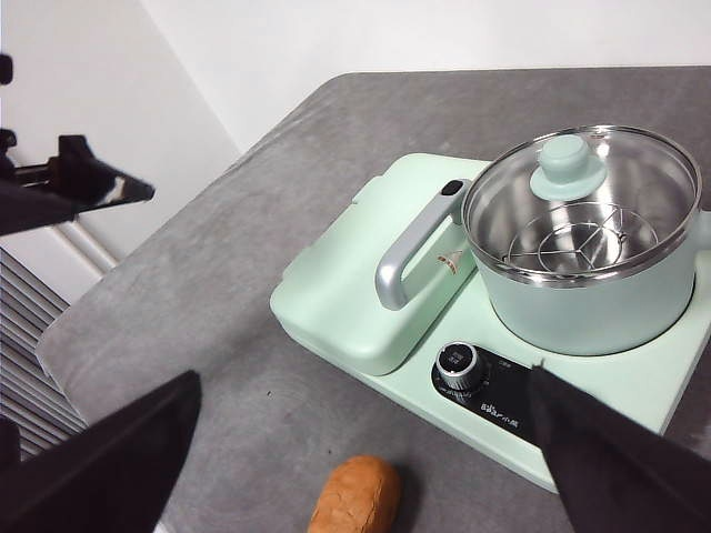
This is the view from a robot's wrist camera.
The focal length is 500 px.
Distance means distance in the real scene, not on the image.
* **the point at <516, 64> ↔ the point at <506, 302> distance:** 59.6 centimetres.
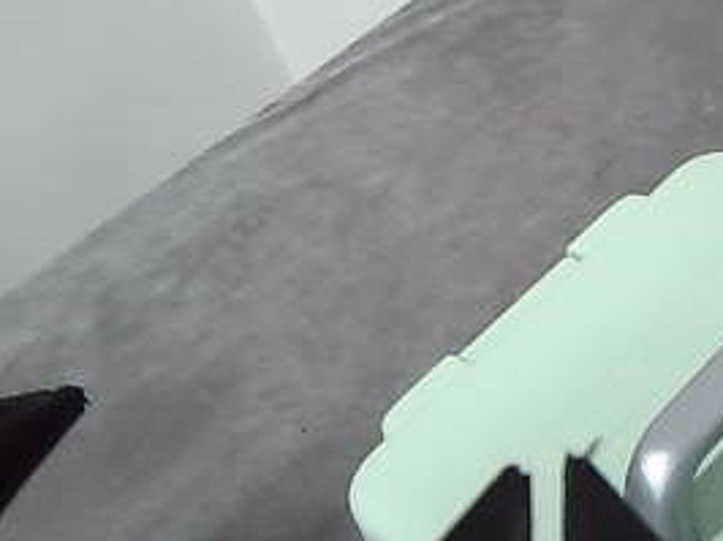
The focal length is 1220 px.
* **the point at <504, 191> ↔ the point at <137, 387> distance:** 26.0 centimetres.
